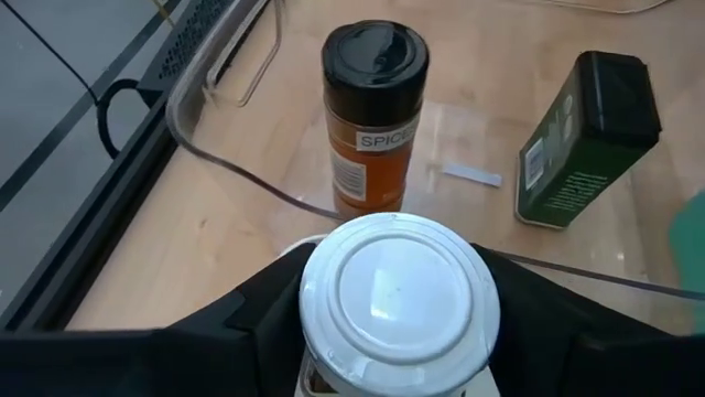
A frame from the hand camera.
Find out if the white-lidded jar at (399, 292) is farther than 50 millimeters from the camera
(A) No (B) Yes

B

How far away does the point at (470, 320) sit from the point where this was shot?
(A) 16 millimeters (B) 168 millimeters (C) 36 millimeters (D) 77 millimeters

D

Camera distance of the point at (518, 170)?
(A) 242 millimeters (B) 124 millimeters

A

